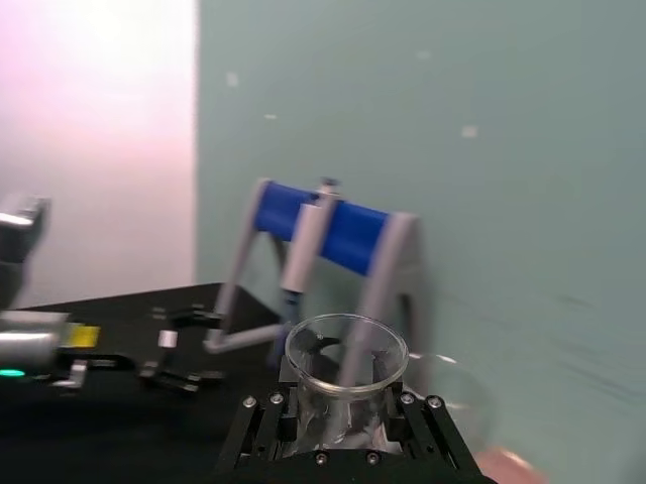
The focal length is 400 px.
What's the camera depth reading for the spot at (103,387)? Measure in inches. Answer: About 20.0 inches
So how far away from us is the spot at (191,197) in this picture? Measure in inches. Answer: About 43.4 inches
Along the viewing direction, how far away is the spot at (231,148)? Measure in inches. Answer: About 35.1 inches
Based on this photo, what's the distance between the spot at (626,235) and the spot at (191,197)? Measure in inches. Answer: About 39.4 inches
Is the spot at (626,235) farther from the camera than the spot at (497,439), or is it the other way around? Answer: The spot at (497,439)
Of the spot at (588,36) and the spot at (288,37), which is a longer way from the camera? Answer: The spot at (288,37)
